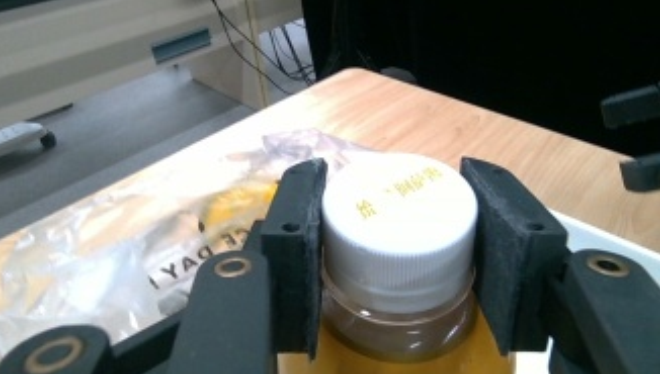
> Is the camera closer to the bottle cap at (399, 203) than to the point at (612, 166)?
Yes
> What distance separates the point at (77, 292) from the camera, in m?
0.286
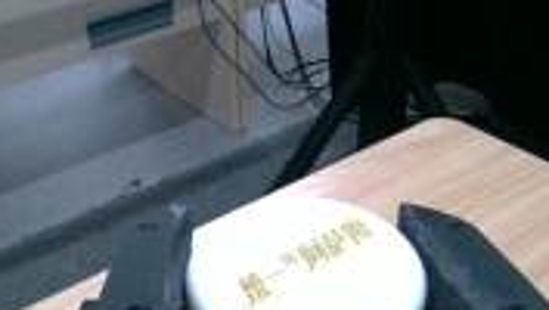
> Is the camera closer to the white cap at (305, 302) than to the point at (497, 13)?
Yes
> What distance separates the point at (438, 258) from the camera, in m?
0.087
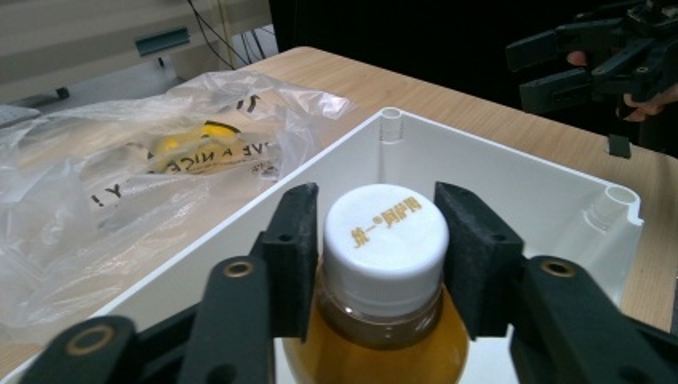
> Is the camera closer to the white cap at (386, 232) than to the point at (546, 130)?
Yes
> What distance separates the point at (61, 80) from the camera, in m?
1.166
